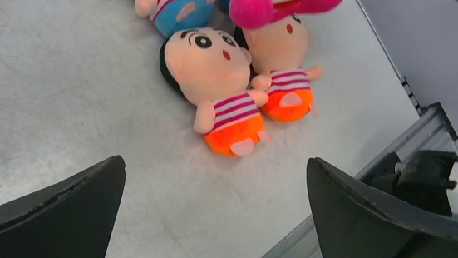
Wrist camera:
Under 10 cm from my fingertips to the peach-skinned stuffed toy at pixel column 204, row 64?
No.

